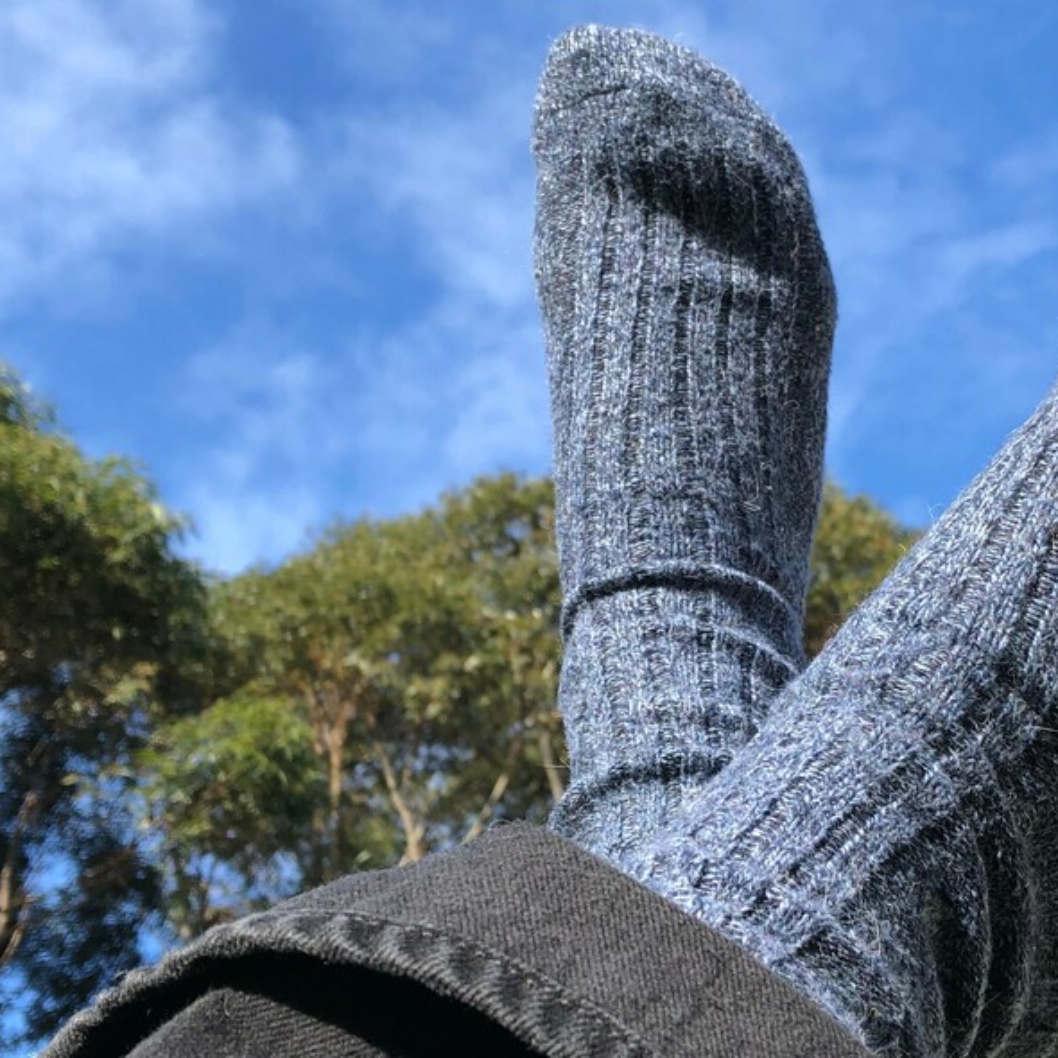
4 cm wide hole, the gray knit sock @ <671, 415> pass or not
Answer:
No
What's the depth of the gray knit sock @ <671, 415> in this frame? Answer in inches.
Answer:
It's about 29.5 in away.
